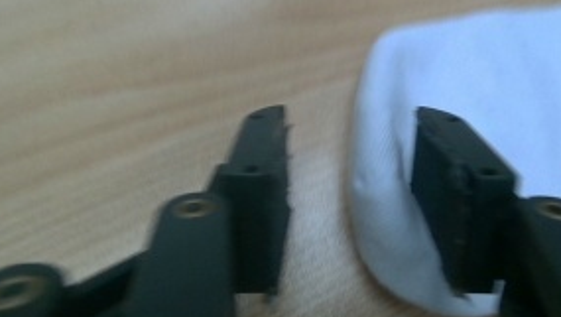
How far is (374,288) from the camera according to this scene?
0.334 ft

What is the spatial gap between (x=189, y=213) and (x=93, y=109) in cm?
6.5

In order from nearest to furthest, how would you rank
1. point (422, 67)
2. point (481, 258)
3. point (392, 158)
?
point (481, 258)
point (392, 158)
point (422, 67)

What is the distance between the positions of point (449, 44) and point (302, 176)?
2.43 inches

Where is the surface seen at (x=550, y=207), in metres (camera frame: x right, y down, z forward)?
(0.047, 0.009, 0.069)

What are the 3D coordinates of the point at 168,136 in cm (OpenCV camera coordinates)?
(-3.0, -0.6, 12.0)

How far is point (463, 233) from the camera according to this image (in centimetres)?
7.4

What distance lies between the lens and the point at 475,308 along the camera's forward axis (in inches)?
3.76

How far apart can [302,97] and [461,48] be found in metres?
0.051

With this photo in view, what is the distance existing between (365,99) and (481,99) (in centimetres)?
3.4

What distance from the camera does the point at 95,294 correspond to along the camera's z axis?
0.068 meters

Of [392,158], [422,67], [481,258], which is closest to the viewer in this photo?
[481,258]

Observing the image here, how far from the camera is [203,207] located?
0.076 metres

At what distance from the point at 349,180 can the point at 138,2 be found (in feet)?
0.288

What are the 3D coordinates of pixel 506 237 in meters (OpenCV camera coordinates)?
(0.040, 0.014, 0.072)

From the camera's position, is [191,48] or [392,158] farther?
[191,48]

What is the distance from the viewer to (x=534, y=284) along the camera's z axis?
0.203 feet

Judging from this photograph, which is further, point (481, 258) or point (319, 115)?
point (319, 115)

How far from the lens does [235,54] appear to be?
13.1 cm

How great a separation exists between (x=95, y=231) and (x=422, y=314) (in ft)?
0.268

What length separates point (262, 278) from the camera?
81mm

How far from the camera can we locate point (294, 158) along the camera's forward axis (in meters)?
0.116

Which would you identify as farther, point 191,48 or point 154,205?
point 191,48
